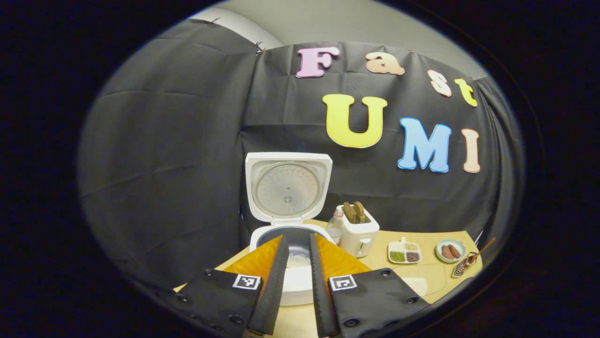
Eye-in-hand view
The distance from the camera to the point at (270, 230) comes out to 46.2 centimetres.
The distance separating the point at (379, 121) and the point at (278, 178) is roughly 64.6 centimetres.
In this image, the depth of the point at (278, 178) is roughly 44.9 centimetres.
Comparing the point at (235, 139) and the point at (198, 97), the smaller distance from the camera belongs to the point at (198, 97).
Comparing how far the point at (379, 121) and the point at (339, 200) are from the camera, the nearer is the point at (379, 121).
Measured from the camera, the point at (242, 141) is 96.8 centimetres away.
